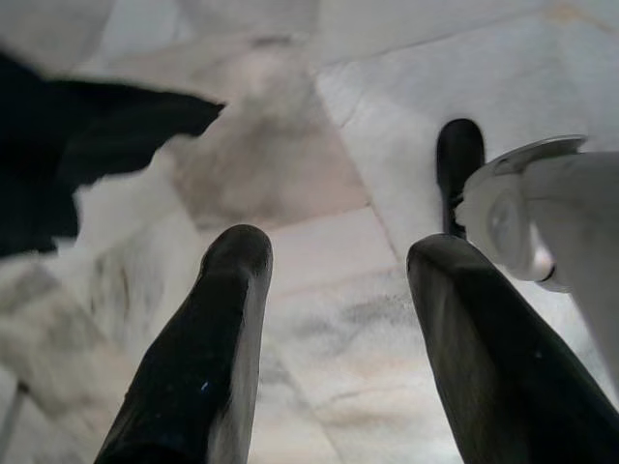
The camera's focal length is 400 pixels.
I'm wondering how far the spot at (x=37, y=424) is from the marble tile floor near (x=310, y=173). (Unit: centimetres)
About 92 cm apart.

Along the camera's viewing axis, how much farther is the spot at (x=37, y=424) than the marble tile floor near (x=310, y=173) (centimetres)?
Approximately 29 cm.

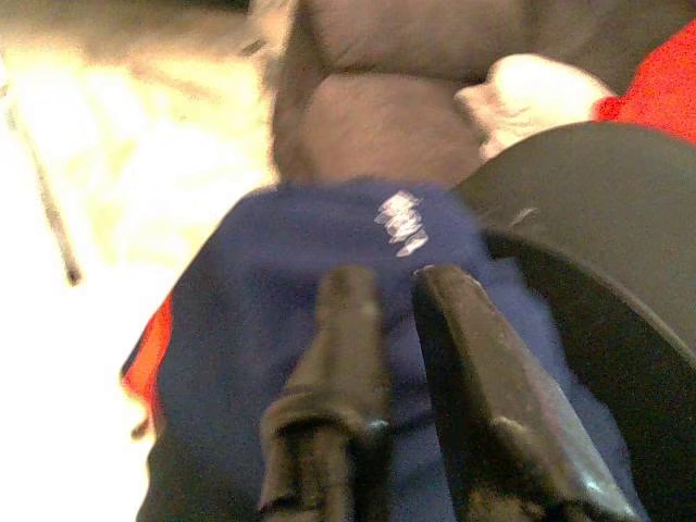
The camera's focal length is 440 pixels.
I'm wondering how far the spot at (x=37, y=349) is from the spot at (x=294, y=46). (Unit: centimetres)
About 75 cm apart.

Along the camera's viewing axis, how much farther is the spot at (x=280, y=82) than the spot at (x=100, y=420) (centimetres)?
Approximately 21 cm.

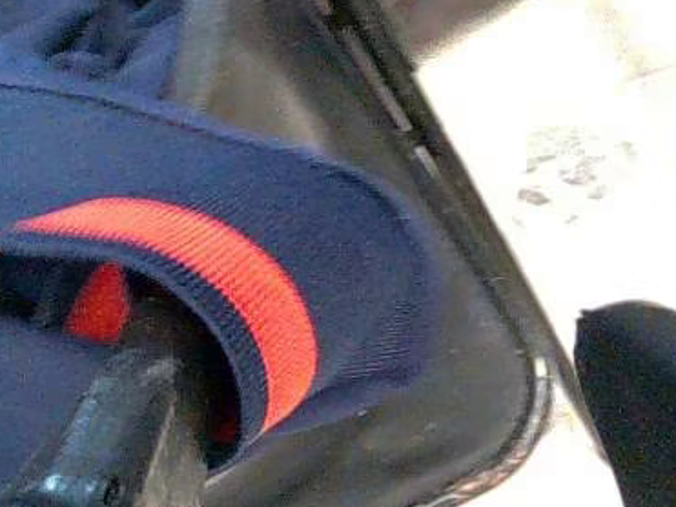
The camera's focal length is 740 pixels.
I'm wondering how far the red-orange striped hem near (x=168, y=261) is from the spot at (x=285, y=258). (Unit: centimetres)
About 2 cm apart.

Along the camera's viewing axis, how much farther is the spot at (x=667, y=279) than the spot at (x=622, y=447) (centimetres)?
Approximately 62 cm.

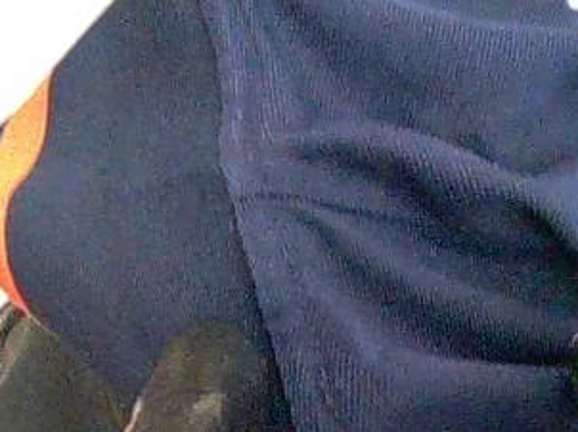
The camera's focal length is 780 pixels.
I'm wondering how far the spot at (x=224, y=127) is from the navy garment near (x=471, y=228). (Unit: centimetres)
About 4 cm apart.

